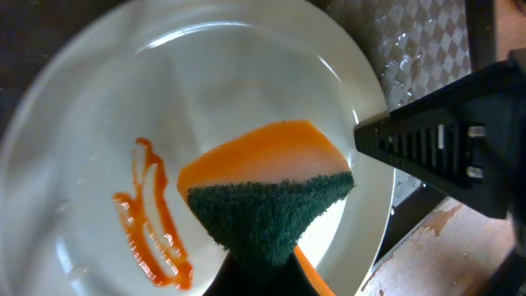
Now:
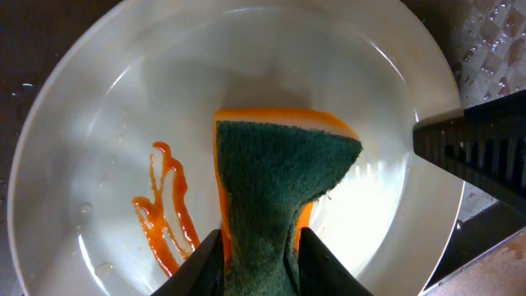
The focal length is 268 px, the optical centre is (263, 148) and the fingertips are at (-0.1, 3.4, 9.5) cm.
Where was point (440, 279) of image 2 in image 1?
[383, 255]
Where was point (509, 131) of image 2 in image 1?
[420, 124]
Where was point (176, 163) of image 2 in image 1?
[157, 158]
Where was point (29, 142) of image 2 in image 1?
[18, 143]
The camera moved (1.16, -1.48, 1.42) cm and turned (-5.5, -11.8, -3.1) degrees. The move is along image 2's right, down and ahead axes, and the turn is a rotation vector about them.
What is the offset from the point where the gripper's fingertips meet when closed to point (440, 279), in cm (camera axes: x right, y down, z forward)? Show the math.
In image 1: (383, 255)
Lens distortion: small
Without the rotation = (383, 255) rotated by (5.5, 11.8, 3.1) degrees = (445, 245)
Shift in y = 245 - 279 = -34 px
Pixels from centre = 245 - 148 = 97 px
Depth = (focal length · move down - pixels from centre · move ahead) / shift = (268 · (-1.48) - 97 · 1.42) / (-34) = (-396.64 - 137.74) / (-34) = -534.38 / (-34) = 15.7 cm
Right of the camera ≈ 10.5 cm
Down from the camera ≈ 7.8 cm
Offset = (right, down, depth) - fingertips = (10.5, 7.8, 15.7) - (-0.1, 3.4, 9.5) = (10.6, 4.4, 6.2) cm
Would the fingertips close on that exact spot? no
